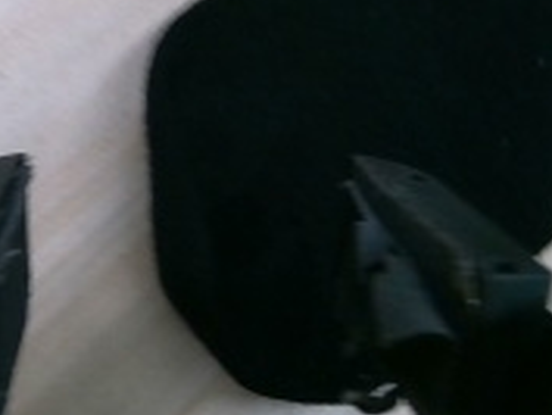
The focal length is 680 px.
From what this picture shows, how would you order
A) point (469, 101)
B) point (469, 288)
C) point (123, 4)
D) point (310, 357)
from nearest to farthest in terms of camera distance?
point (469, 288) < point (310, 357) < point (123, 4) < point (469, 101)

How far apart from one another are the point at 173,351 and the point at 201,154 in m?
0.037

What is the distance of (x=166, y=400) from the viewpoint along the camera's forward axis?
12.2 centimetres

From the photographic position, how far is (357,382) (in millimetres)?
125

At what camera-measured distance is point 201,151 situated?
5.06 inches

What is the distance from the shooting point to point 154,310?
0.413 ft

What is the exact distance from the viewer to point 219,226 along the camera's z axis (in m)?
0.120

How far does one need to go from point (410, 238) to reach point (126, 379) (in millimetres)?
60

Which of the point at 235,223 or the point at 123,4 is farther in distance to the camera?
the point at 123,4

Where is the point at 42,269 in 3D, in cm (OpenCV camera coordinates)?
(-4.3, 1.2, 12.0)

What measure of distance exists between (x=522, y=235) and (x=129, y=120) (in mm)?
85

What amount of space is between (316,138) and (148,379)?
0.056 meters

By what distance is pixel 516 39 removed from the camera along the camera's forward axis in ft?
0.572

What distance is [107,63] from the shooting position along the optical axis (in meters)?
0.136

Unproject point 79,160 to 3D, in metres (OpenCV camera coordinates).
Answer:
(-0.038, -0.009, 0.129)

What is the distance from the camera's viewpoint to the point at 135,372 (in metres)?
0.122

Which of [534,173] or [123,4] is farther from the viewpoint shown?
[534,173]

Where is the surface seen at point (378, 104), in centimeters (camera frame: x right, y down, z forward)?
(2.1, -2.2, 14.9)

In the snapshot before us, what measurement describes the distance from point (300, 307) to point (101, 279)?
0.121 ft

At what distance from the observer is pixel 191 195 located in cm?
12.5

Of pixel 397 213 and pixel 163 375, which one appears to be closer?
pixel 397 213

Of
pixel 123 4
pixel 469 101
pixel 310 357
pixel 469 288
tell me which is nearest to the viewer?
pixel 469 288
